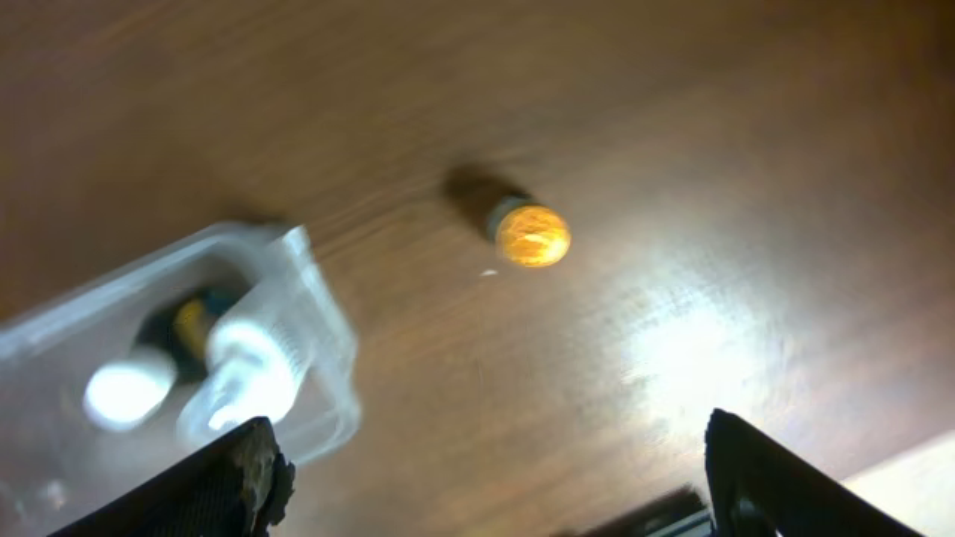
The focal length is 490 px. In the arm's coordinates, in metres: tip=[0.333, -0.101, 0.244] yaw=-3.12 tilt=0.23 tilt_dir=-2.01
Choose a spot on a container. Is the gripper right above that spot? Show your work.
Container: pixel (75, 464)
Going straight down, the gripper lands at: (438, 235)
Offset right in the image ~ -0.274 m
Offset up in the image ~ -0.169 m
Image right, in the arm's axes = (cos(yaw), sin(yaw)) = (cos(-3.12), sin(-3.12)) = (-1.000, -0.022)
Image up, in the arm's axes = (-sin(yaw), cos(yaw)) = (0.022, -1.000)
Move = offset right * image right + offset up * image up = -0.274 * (-1.000, -0.022) + (-0.169) * (0.022, -1.000) = (0.270, 0.175) m
Goal = tip + move = (0.333, -0.101) + (0.270, 0.175) = (0.603, 0.074) m
Distance to move = sqrt(0.270**2 + 0.175**2) = 0.322 m
Lined up (within 0.02 m)? 0.322 >= 0.02, so no
